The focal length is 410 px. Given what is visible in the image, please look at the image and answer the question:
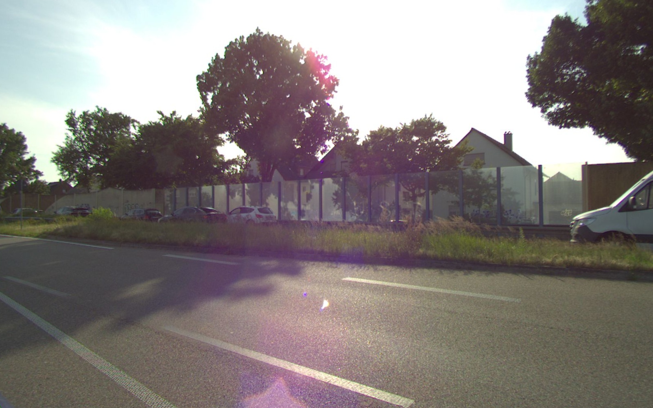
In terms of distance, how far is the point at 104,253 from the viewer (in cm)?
1159

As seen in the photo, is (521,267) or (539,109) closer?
(521,267)

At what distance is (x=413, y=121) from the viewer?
29978mm

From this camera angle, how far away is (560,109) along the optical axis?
2191cm

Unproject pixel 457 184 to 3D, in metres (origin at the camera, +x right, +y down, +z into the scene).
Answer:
(8.67, -1.24, 27.10)

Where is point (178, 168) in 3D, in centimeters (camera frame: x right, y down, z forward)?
(-1560, -367, 4232)

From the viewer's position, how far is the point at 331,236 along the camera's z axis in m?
11.3

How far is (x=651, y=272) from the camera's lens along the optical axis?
7344 mm

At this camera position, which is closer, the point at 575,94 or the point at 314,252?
the point at 314,252

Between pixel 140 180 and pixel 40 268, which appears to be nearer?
pixel 40 268

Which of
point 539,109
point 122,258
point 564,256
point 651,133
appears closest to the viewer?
point 564,256

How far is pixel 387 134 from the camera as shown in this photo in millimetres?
29619

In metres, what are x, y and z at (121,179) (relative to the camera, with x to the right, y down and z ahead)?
(-23.84, -2.77, 46.48)

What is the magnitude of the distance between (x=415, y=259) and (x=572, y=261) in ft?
9.81

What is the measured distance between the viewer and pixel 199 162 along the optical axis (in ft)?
144

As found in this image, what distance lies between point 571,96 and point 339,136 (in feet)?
59.8

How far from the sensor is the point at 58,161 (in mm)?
55840

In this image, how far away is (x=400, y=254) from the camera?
31.2 feet

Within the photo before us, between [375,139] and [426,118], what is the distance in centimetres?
389

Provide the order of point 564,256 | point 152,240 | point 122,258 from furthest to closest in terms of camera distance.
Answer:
1. point 152,240
2. point 122,258
3. point 564,256

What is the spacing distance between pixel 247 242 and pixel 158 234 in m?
4.06

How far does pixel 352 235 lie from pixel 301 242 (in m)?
1.53

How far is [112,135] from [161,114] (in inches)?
617
